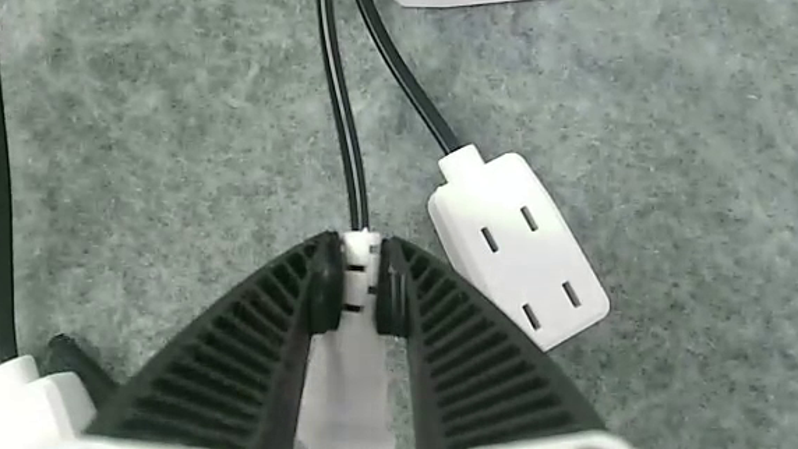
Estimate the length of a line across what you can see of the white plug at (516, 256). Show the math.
Physical span ≈ 5.6 cm
Opposite edges: (456, 152), (564, 339)
Apparent span = √((564 − 456)² + (339 − 152)²) = 216 px
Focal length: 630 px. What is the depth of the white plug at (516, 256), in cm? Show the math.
Distance = focal length × physical span / apparent span = 630 × 5.6 / 216 = 16.3 cm
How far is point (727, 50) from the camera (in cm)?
20.2
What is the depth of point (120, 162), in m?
0.18
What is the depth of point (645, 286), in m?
0.18
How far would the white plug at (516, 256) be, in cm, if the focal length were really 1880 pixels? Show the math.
Distance = focal length × physical span / apparent span = 1880 × 5.6 / 216 = 48.7 cm
